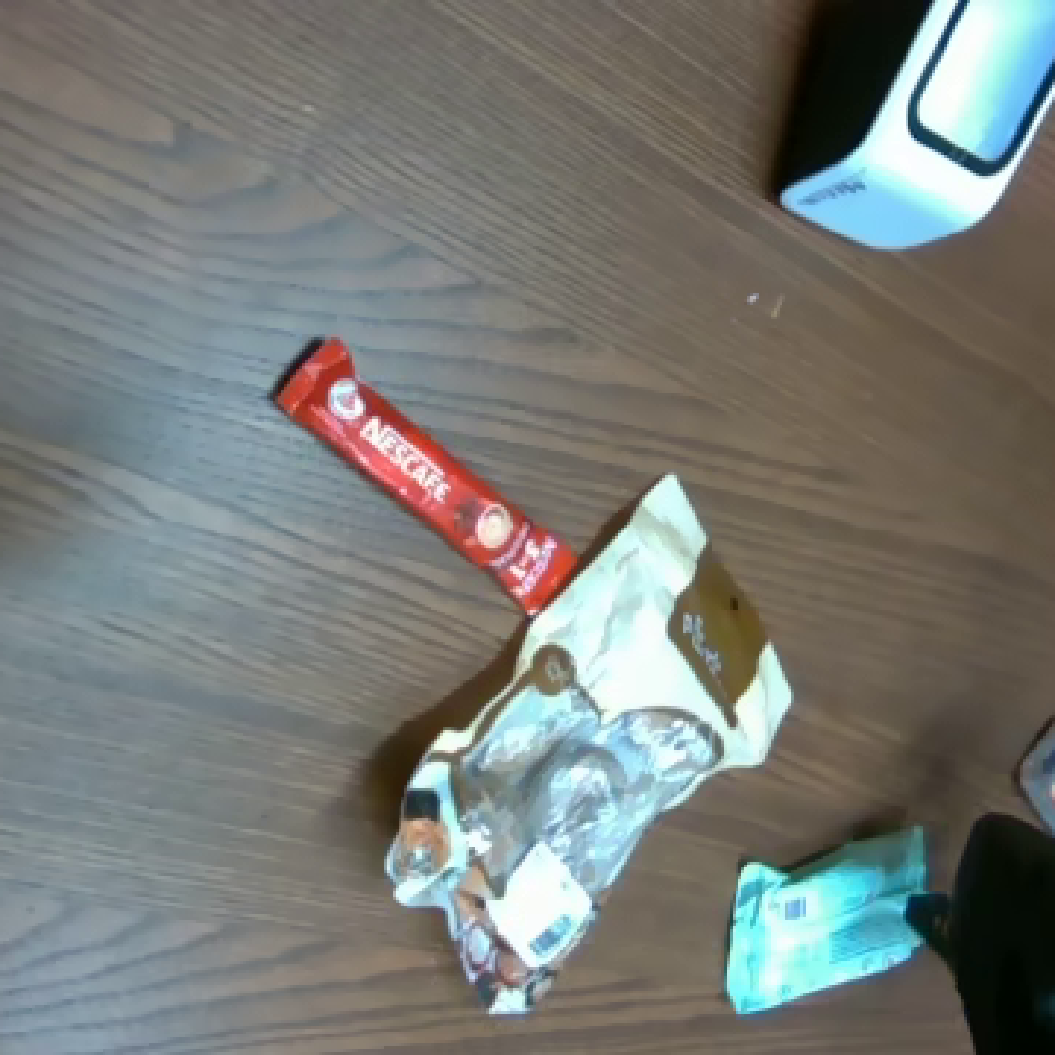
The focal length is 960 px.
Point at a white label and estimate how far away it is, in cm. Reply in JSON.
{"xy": [543, 907], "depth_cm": 41.7}
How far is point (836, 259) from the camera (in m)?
0.48
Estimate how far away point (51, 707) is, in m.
0.34
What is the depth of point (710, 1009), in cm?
51.5
